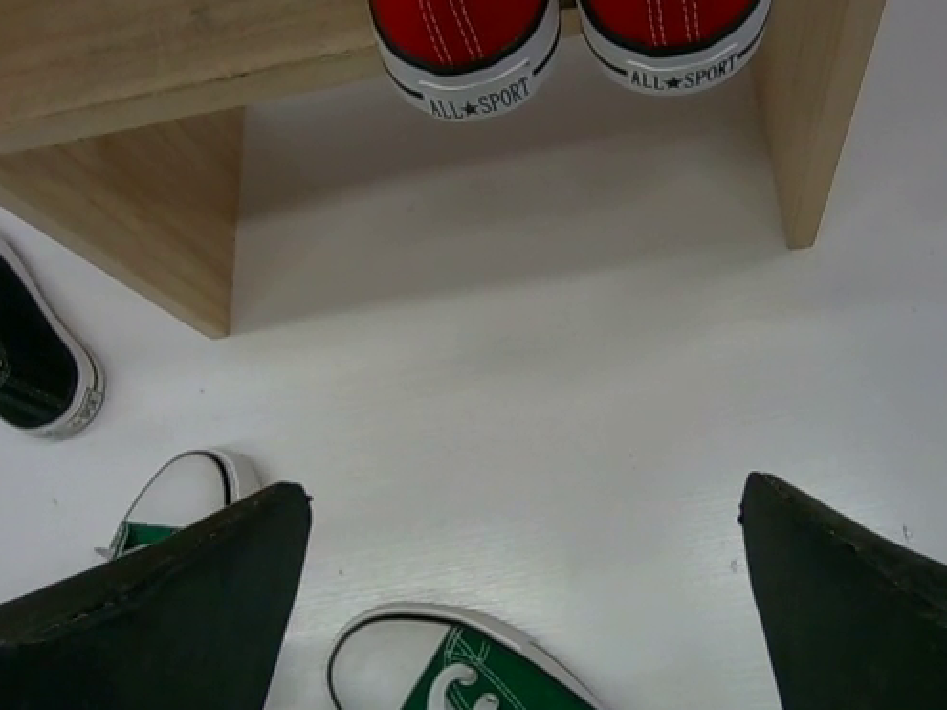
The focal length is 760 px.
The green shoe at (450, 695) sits 37 centimetres from the camera.
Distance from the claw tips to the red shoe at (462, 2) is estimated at 15 centimetres.
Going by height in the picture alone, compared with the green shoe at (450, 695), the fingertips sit higher.
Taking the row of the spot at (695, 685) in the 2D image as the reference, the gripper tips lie above it.
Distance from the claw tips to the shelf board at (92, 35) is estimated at 30 centimetres.
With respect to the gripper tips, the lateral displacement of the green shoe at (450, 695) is 4 centimetres to the left.
